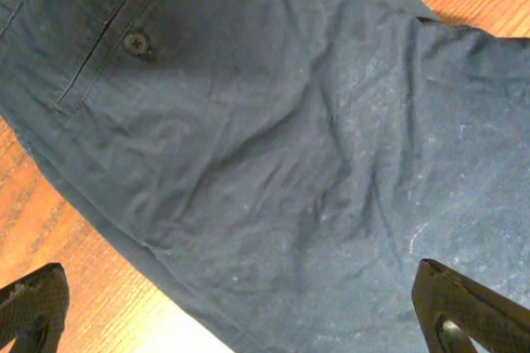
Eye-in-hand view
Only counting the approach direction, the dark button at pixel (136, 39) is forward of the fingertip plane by 17.7 centimetres.
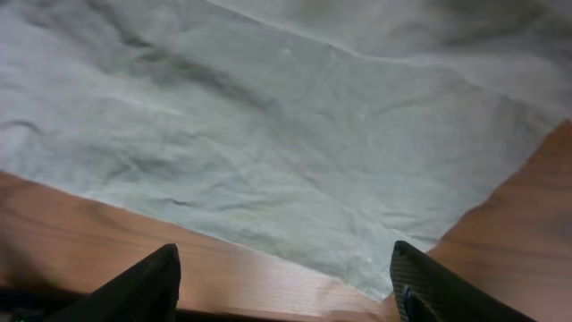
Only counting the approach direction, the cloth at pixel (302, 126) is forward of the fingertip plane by 13.6 centimetres.
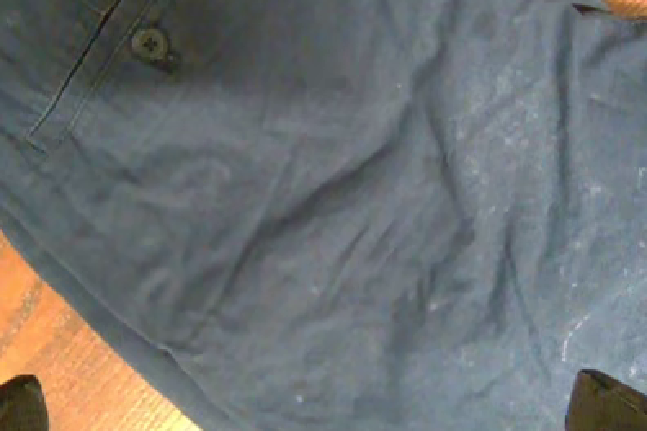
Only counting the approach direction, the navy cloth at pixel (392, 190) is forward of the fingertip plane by 16.1 centimetres.
